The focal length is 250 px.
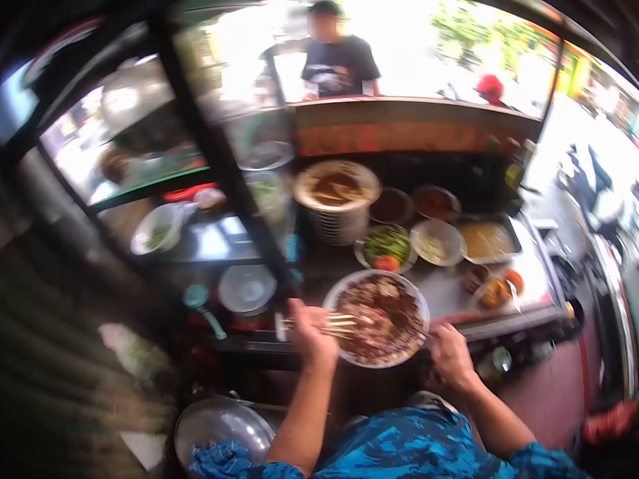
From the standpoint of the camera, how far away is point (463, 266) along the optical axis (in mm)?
634

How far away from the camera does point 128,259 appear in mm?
477

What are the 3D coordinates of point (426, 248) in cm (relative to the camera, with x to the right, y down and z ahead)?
(30.6, 2.3, 65.4)

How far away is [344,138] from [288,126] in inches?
6.69

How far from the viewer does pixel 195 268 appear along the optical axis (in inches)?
25.87

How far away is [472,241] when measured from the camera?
62.6cm

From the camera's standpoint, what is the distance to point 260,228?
41.6 centimetres

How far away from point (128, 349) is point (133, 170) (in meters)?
0.468

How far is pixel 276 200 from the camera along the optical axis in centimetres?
49.5

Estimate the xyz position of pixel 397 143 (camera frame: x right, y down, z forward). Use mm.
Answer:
(238, -296, 687)

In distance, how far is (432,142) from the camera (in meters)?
0.654

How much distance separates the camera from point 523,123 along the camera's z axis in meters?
0.498

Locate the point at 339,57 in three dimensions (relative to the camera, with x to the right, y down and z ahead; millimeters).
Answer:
(95, -969, 1035)

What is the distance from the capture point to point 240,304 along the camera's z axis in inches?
23.75
